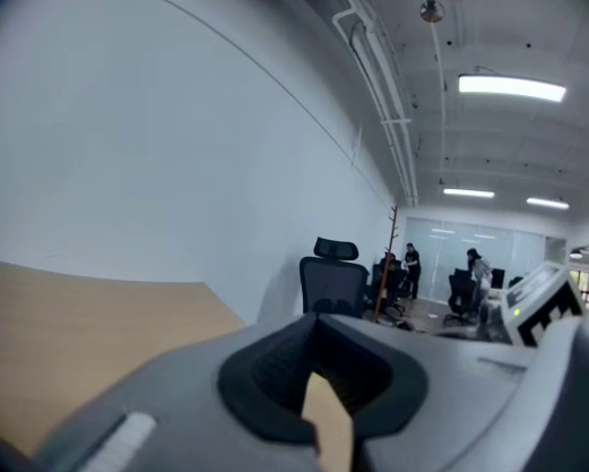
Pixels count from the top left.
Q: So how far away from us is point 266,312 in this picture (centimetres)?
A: ~117.3 centimetres
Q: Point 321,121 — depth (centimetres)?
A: ~133.0 centimetres
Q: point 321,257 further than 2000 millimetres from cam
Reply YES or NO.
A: NO
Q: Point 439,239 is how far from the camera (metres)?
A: ~3.608 metres
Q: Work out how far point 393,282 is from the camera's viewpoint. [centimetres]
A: ~245.8 centimetres
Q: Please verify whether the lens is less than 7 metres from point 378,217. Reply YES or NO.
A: YES
